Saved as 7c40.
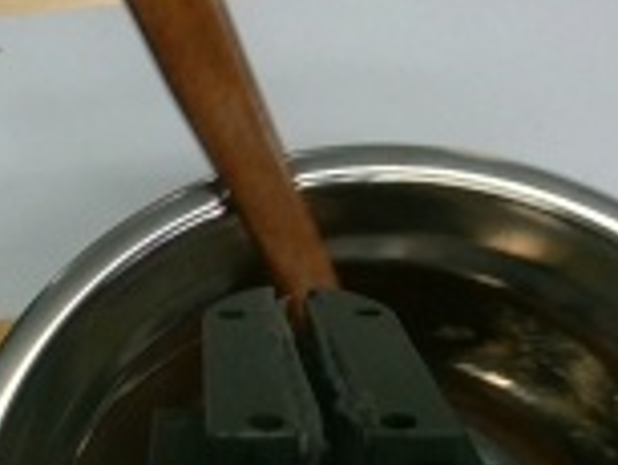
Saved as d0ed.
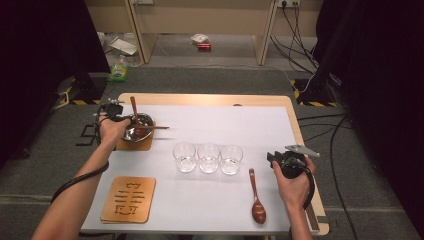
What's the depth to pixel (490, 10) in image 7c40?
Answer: 243 mm.
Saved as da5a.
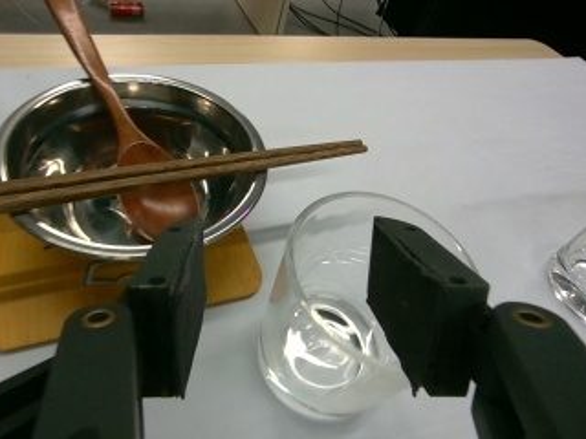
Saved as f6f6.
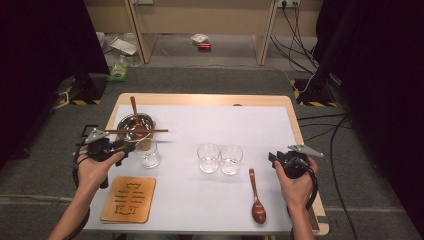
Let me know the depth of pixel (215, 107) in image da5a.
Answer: 240 mm.
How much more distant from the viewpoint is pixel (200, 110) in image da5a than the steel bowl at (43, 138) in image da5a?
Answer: 39 mm.
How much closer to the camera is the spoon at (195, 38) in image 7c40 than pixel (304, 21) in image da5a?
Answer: 1951 mm.
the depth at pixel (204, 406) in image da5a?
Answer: 177 mm.
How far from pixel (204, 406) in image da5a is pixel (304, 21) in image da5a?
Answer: 2210 mm.
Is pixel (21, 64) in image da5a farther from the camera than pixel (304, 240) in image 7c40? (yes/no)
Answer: Yes.
